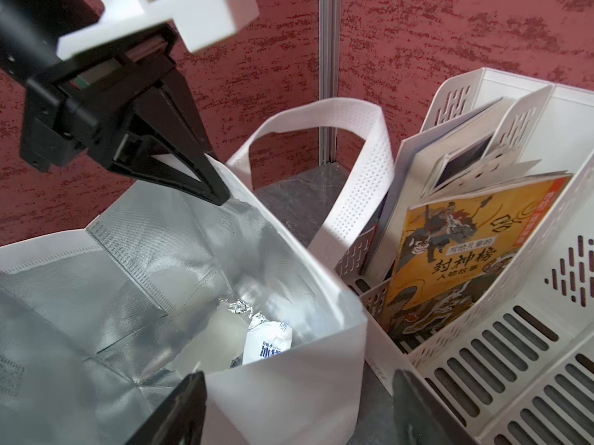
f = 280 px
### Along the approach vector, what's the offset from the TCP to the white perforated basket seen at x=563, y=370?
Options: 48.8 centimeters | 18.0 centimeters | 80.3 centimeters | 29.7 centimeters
18.0 centimeters

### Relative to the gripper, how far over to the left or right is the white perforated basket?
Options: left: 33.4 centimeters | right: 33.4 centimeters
right: 33.4 centimeters

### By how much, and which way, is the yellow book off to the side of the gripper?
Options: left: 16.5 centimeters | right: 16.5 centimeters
right: 16.5 centimeters

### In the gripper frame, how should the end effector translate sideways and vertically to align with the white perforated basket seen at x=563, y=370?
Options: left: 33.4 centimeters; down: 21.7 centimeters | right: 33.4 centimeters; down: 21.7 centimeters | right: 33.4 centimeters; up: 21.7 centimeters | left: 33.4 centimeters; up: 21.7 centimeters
right: 33.4 centimeters; down: 21.7 centimeters

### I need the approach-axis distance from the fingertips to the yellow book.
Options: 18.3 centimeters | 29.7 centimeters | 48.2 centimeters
18.3 centimeters

